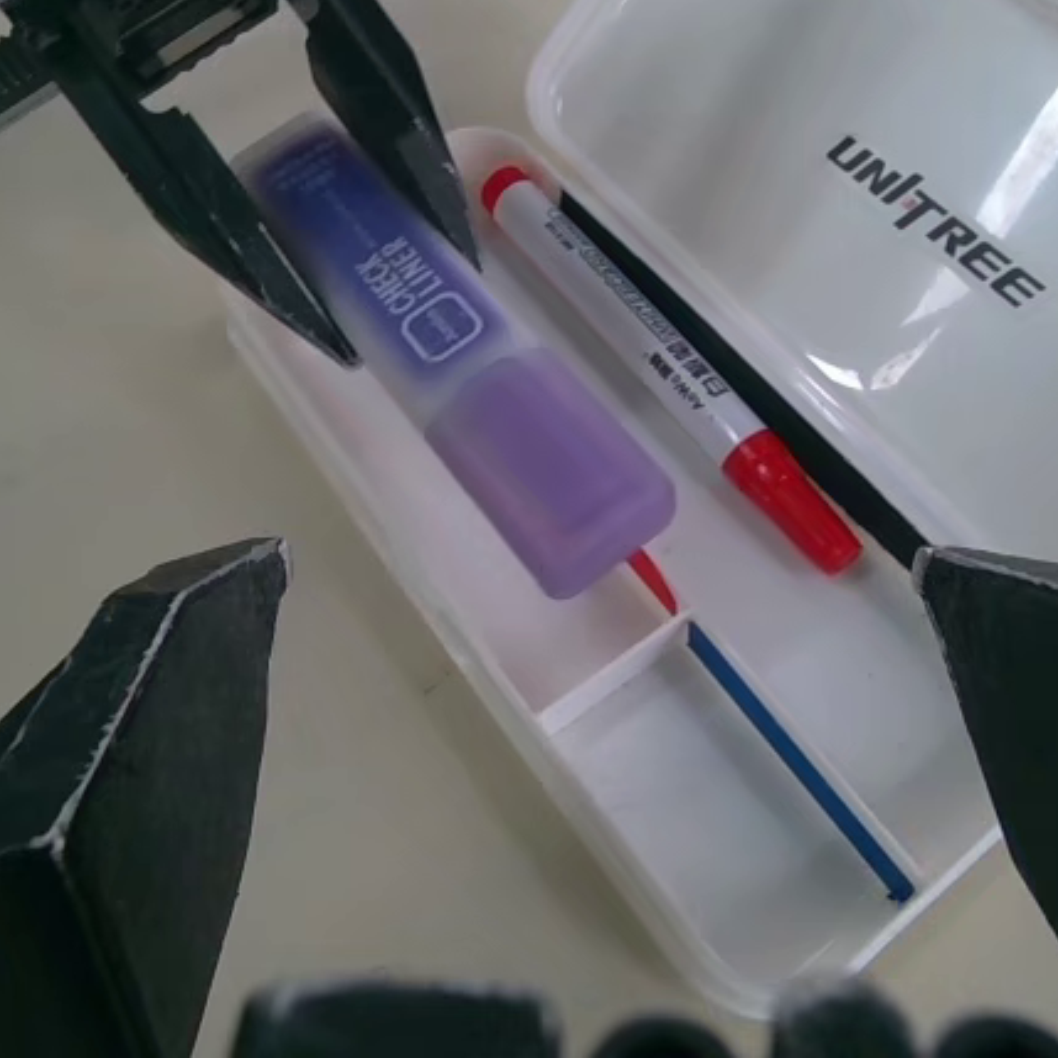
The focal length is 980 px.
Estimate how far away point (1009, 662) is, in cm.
8.6
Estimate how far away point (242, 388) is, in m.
0.225
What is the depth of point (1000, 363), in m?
0.189
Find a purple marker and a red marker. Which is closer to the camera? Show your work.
Purple marker: pixel (573, 492), depth ~ 14.8 cm
Red marker: pixel (699, 398), depth ~ 21.0 cm
Compare the depths: 14.8 < 21.0
Closer to the camera: purple marker
